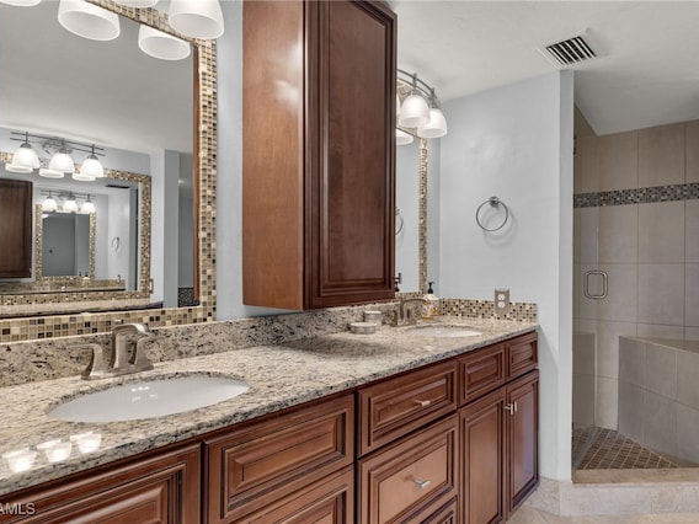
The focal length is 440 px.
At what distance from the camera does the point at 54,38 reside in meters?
1.20

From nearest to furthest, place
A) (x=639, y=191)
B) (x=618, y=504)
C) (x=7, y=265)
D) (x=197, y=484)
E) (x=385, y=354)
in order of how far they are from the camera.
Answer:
(x=197, y=484) < (x=7, y=265) < (x=385, y=354) < (x=618, y=504) < (x=639, y=191)

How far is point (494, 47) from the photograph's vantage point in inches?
83.8

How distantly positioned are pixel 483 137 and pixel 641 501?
7.29ft

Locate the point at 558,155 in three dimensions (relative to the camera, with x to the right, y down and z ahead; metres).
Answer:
(1.13, -0.57, 2.37)

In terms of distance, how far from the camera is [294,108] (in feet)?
4.70

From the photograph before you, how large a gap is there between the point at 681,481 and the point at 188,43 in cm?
322

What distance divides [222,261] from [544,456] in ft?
6.66

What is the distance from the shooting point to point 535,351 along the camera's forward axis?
93.7 inches

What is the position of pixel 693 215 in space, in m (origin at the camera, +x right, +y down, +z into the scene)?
(2.51, -0.34, 3.21)

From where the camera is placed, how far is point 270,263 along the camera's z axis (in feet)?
4.95

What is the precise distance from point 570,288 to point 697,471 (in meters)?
1.35

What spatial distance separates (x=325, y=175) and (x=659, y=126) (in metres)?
3.16

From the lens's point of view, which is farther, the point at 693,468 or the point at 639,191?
the point at 639,191

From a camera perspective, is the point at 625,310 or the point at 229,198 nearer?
the point at 229,198

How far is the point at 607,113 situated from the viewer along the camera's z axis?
3.10 meters

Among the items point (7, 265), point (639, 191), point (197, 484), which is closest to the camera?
point (197, 484)

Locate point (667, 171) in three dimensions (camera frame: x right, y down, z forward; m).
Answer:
(2.40, -0.68, 3.32)

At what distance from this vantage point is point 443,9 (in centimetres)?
181

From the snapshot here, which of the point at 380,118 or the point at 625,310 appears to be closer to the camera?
the point at 380,118

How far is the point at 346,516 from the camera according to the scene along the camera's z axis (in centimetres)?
118

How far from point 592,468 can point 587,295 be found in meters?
1.42

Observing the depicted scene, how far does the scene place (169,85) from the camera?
146cm
